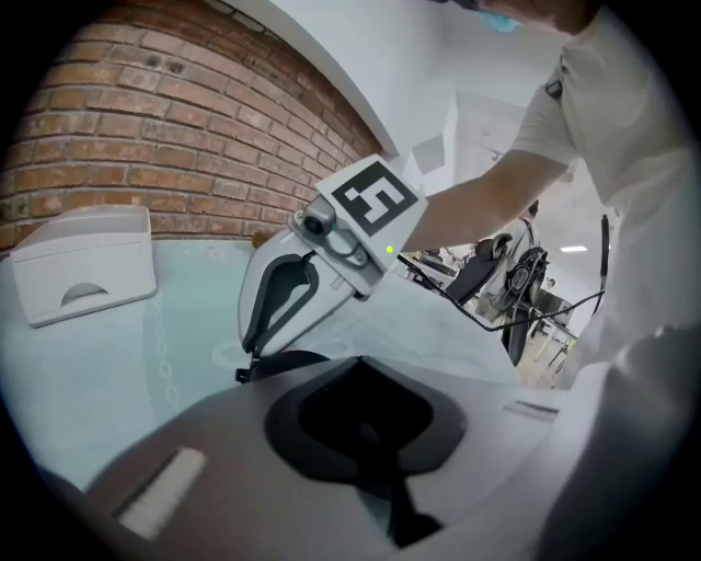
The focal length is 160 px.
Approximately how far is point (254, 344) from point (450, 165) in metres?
3.367

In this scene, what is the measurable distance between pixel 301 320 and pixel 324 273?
0.044 m

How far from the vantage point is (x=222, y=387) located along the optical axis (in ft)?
0.332

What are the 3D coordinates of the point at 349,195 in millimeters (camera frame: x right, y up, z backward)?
(-2, 65, -122)

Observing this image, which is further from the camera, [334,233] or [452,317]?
[452,317]

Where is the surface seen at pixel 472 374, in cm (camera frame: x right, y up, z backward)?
(19.9, -16.0, -21.7)

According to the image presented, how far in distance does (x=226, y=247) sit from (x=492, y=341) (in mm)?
761

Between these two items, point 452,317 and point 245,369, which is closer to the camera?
point 245,369

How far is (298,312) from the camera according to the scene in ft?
0.424

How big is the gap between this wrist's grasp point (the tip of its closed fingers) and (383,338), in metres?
0.153

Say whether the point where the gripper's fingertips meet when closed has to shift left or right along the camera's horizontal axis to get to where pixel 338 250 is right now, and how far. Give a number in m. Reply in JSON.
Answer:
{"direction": "left", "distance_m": 0.020}

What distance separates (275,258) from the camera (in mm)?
136

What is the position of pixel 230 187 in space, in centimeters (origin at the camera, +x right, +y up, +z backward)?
(-37.2, 27.6, -39.7)

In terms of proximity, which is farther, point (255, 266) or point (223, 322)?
point (223, 322)

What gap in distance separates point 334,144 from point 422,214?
76.3 centimetres

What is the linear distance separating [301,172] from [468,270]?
1.055 metres

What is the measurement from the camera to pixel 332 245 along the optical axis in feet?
0.445

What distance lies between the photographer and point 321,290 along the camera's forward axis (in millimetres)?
137

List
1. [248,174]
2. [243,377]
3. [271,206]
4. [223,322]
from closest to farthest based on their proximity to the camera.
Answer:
[243,377]
[223,322]
[248,174]
[271,206]

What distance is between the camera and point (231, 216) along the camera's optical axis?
44.1cm

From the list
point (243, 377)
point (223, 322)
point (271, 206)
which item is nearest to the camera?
point (243, 377)

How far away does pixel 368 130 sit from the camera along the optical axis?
72.9 cm

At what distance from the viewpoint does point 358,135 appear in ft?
2.284

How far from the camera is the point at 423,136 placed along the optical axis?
2.482 feet

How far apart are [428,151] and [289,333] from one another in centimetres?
126.3

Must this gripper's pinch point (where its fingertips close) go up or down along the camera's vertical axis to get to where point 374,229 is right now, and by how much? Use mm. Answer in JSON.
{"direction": "up", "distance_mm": 90}

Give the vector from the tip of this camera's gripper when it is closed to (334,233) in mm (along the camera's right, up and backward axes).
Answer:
(-23, 91, -26)
